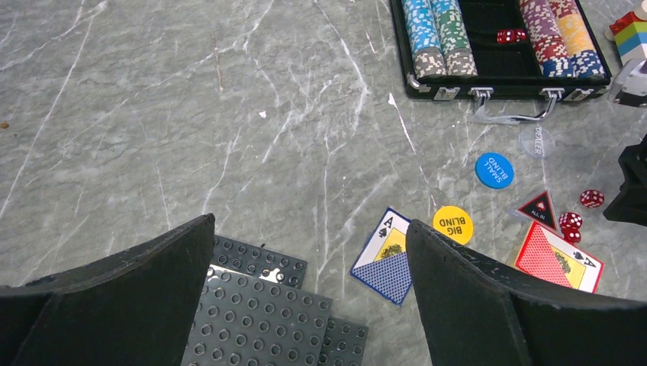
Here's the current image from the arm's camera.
> Locate the blue button and estimate the distance from the camera (mm).
[494, 169], 428 millimeters
> Could you tell me how far apart the spot at pixel [42, 109] and the spot at pixel [635, 187] really are?
Best guess: 677 millimeters.
> How far off is the spot at pixel [443, 219] from the yellow button at pixel [452, 224]?
They're about 13 millimeters apart.
> how far away is the spot at pixel [362, 205] from the blue card deck at pixel [391, 255]
Around 71 millimeters.
> Can you tell how far the spot at pixel [49, 40] is from the camera?
Approximately 441 millimeters.
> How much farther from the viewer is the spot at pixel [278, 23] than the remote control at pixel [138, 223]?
I don't see any remote control in this image.
